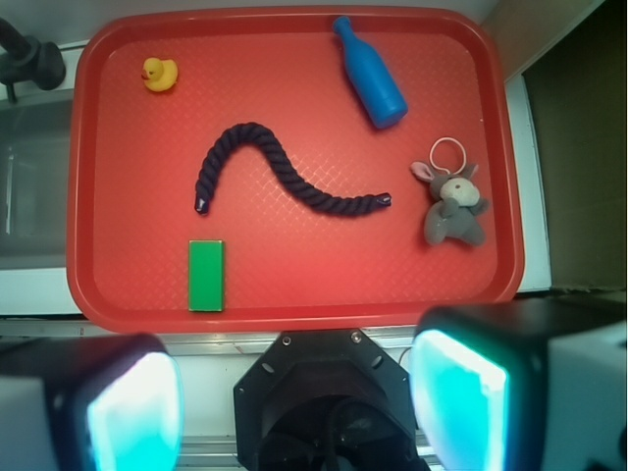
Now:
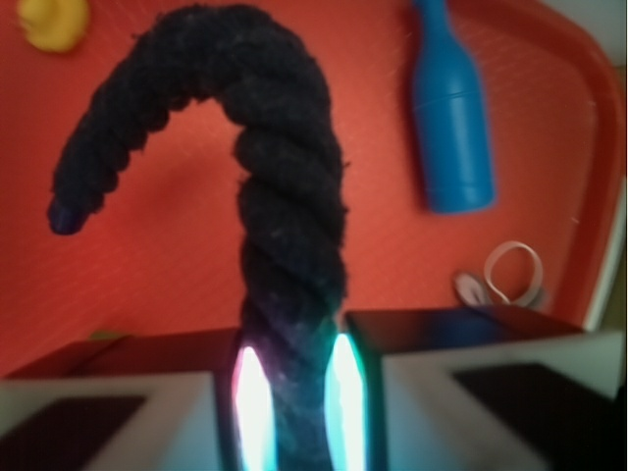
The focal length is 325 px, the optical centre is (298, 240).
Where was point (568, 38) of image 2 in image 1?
[433, 23]
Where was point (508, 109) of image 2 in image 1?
[409, 69]
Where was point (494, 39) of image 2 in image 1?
[388, 37]
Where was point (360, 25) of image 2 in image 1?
[314, 49]
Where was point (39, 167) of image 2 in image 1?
[159, 150]
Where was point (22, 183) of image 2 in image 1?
[149, 160]
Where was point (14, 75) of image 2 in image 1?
[140, 106]
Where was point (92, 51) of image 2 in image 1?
[182, 88]
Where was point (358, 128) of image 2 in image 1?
[326, 97]
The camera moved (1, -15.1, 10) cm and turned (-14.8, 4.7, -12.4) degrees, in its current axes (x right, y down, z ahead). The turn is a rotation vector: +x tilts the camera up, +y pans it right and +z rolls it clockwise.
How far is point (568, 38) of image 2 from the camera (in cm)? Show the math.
Same point in image 1: (433, 23)
Lens distortion: too large to triangulate
Depth ≈ 17.4 cm
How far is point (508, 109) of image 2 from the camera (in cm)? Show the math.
Same point in image 1: (409, 69)
Lens distortion: too large to triangulate
Depth ≈ 18.4 cm
